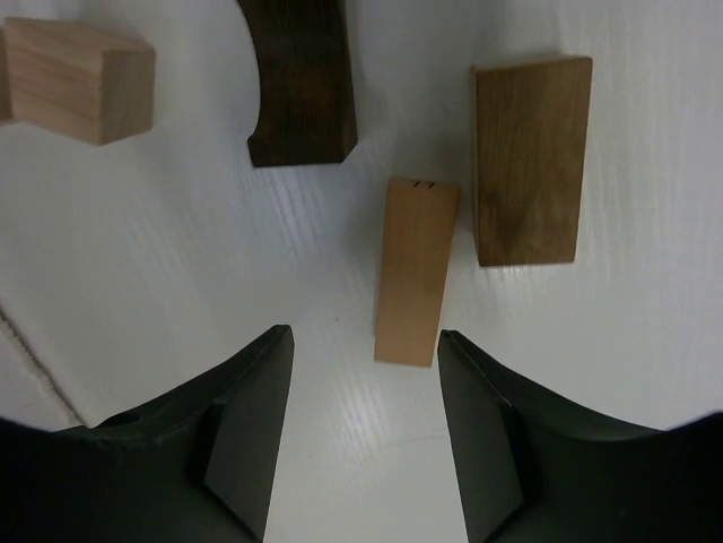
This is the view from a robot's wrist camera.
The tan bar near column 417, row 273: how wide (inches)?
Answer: Something like 1.0 in.
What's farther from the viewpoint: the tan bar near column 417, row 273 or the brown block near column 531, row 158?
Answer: I'd go with the tan bar.
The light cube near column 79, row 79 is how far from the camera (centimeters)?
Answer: Looks like 12.8 cm.
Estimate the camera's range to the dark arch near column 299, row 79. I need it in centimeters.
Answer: About 13.1 cm from the camera.
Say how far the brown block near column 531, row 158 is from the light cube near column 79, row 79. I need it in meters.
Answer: About 0.132 m.
